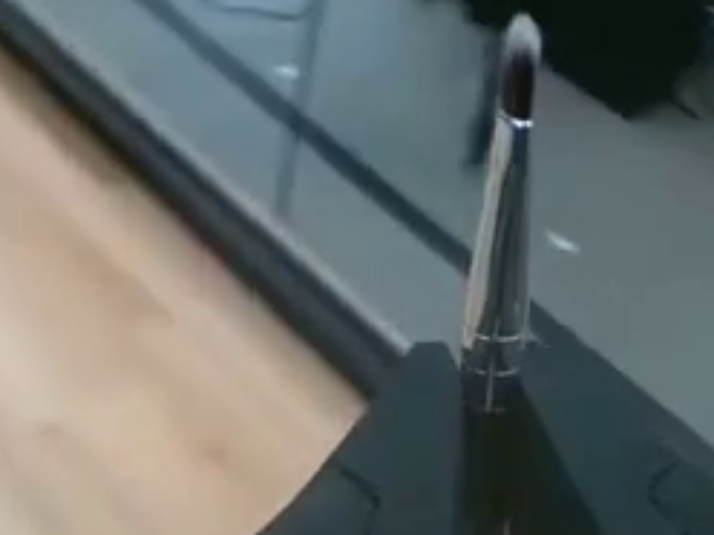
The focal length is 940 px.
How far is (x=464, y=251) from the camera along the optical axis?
1.878 m

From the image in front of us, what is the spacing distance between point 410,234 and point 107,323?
1519 millimetres

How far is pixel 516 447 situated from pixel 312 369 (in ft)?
1.024

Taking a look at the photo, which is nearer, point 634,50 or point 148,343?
point 148,343

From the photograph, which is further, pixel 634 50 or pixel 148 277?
pixel 634 50

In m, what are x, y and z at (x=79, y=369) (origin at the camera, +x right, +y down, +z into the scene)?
(-0.106, 0.039, 0.365)

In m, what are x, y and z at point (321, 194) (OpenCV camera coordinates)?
(-0.071, -0.151, 1.903)

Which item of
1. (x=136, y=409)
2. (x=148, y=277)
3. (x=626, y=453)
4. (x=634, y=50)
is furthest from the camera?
(x=634, y=50)

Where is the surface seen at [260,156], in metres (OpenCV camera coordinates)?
(-0.195, -0.229, 1.918)

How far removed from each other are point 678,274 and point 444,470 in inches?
79.89

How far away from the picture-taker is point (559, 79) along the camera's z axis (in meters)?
2.449

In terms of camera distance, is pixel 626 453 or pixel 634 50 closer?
pixel 626 453

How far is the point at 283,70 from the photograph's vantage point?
216.3 centimetres

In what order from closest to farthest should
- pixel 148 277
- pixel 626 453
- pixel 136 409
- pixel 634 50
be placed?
pixel 626 453
pixel 136 409
pixel 148 277
pixel 634 50

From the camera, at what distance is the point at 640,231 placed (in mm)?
2061

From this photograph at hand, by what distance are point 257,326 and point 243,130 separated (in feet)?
5.261

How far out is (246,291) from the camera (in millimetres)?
417

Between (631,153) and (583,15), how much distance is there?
388mm

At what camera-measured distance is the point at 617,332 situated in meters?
1.813

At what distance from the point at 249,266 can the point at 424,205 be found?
1.534m

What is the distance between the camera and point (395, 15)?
245.5 centimetres

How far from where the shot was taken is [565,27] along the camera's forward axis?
240.4 cm

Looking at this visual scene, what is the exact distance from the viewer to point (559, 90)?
7.906ft
